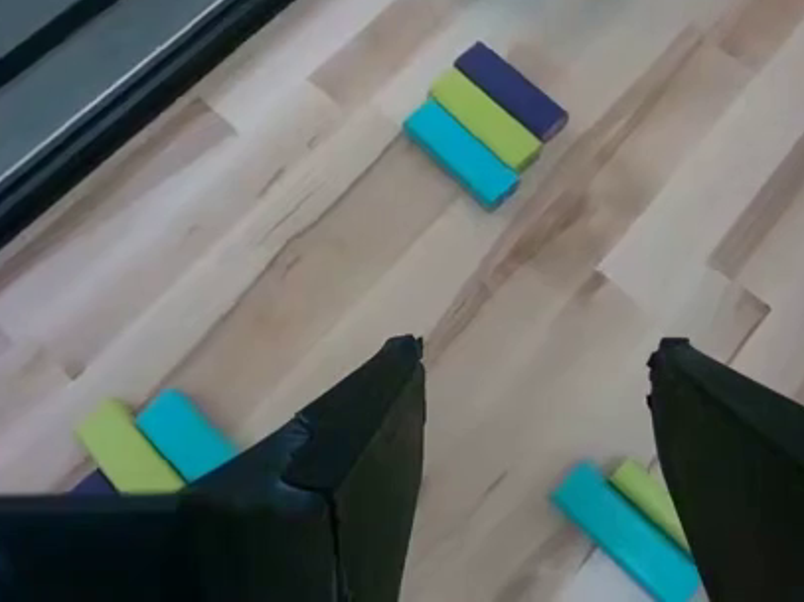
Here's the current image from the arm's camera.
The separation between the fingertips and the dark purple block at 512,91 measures 11.9 inches.
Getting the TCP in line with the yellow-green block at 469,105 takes 0.7 inches to the left and 0.3 inches up.
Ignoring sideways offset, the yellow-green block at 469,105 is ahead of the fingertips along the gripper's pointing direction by 11.6 inches.
